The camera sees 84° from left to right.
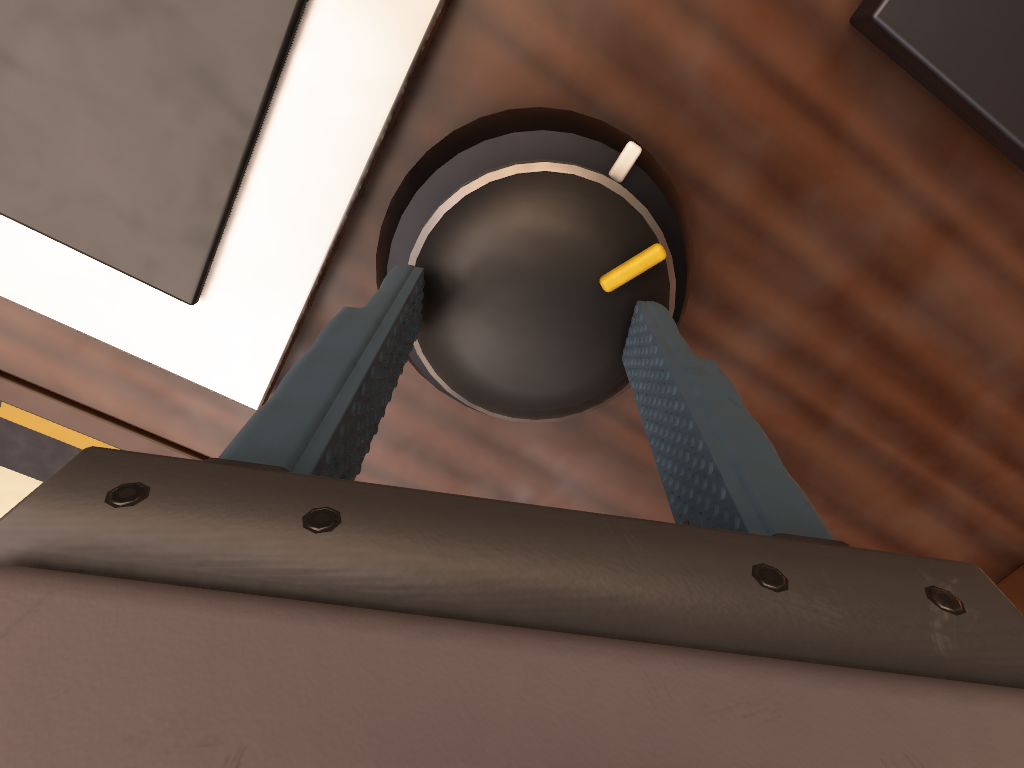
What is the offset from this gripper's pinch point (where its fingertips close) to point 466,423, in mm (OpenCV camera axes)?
(-29, 45, 84)

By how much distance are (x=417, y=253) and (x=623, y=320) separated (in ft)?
0.26

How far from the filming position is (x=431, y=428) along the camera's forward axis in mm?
292

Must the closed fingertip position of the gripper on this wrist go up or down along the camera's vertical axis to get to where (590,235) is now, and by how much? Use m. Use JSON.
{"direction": "up", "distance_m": 0.025}

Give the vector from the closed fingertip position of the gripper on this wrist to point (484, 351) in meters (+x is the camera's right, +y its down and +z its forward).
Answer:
(-0.015, 0.013, 0.004)

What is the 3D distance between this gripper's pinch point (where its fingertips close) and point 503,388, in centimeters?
3.1

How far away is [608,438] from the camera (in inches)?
11.69

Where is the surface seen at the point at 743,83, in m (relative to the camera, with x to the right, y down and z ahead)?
(0.091, -0.118, 0.222)

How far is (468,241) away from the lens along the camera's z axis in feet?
0.64

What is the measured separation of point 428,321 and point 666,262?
9.0 centimetres

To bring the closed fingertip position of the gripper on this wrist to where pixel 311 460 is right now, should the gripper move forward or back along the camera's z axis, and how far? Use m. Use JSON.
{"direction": "back", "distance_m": 0.108}

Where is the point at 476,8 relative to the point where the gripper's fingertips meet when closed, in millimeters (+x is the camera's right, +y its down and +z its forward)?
(-18, -113, 2)

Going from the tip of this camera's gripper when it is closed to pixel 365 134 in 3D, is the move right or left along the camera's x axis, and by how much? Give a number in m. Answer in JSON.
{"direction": "left", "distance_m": 0.061}

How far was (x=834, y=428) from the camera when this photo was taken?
0.975 feet

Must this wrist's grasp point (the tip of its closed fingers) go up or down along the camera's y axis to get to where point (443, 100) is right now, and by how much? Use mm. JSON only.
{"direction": "up", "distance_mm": 86}

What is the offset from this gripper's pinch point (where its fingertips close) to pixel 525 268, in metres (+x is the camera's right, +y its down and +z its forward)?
(-0.001, -0.015, -0.010)

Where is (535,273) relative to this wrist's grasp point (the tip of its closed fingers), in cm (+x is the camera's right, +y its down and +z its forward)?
(0.3, -1.3, -1.0)

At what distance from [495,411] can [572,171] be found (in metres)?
0.10

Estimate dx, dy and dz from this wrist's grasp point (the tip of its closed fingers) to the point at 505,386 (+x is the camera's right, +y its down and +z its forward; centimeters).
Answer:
(-0.8, 2.6, 1.1)

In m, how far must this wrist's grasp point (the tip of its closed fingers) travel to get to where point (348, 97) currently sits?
0.10
